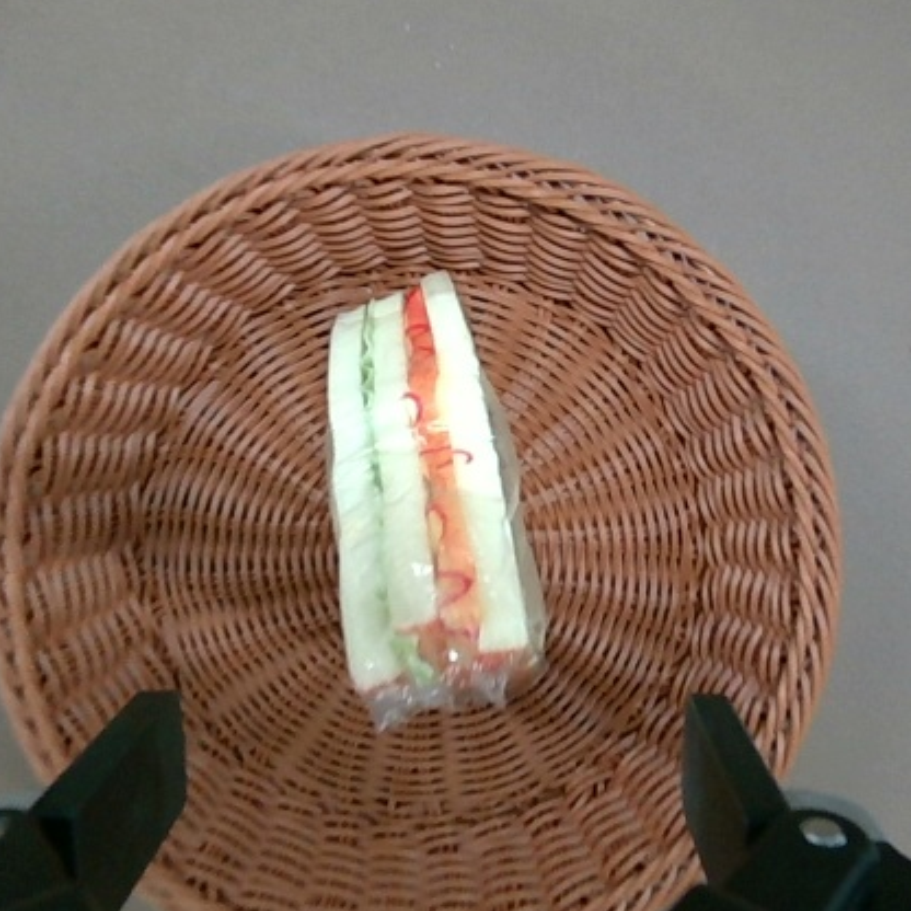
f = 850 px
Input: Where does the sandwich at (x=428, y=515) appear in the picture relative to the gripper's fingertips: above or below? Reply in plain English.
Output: The sandwich at (x=428, y=515) appears above the gripper's fingertips in the picture.
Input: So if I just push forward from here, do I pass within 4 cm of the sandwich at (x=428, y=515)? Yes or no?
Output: yes
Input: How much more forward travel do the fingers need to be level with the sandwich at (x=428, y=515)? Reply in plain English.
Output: The along-axis distance from the fingertips to the sandwich at (x=428, y=515) works out to 7.6 cm.
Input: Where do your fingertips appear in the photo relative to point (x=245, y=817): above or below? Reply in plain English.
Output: The fingertips appear above point (x=245, y=817) in the photo.
